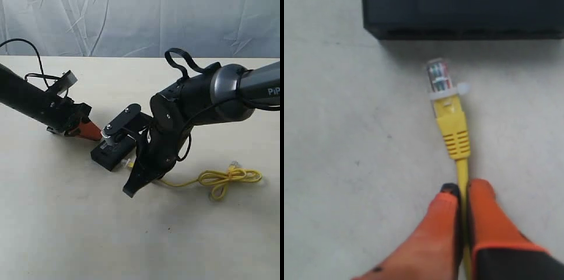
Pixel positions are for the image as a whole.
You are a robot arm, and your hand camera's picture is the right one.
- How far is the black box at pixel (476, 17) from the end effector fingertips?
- My estimate: 75 mm.
